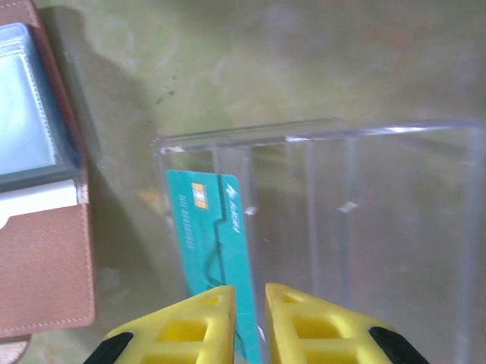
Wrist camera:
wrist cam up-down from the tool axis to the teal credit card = Up 14 mm
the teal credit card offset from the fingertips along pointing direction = 40 mm
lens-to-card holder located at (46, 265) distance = 149 mm
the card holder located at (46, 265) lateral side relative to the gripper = Left
